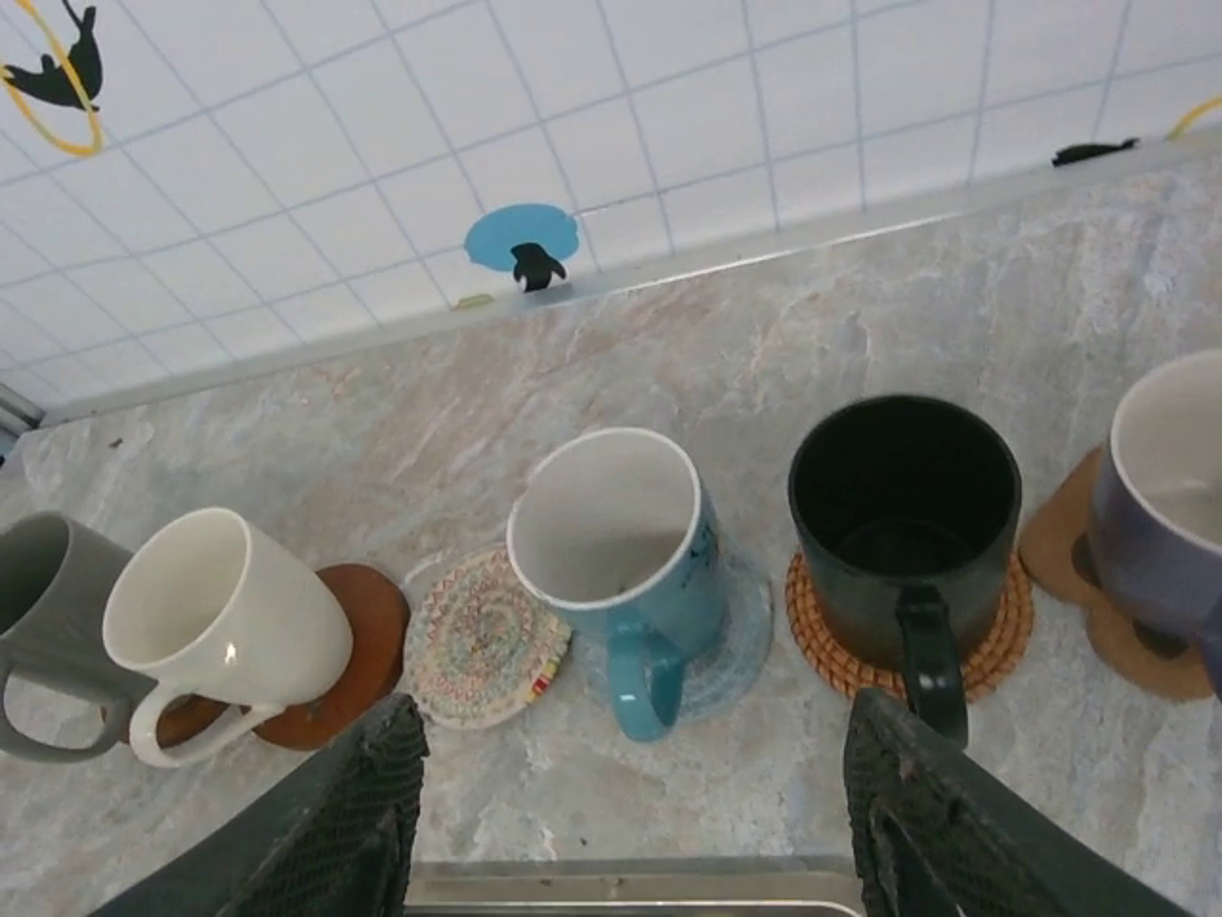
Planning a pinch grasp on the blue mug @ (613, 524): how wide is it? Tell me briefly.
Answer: Just about 68 mm.
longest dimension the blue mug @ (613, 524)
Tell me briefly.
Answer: I'd put the blue mug @ (613, 524) at 113 mm.
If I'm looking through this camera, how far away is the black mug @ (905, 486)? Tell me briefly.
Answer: That's 322 mm.
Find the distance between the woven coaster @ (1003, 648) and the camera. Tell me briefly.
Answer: Roughly 318 mm from the viewpoint.
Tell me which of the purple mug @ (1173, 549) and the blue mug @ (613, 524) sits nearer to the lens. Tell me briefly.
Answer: the purple mug
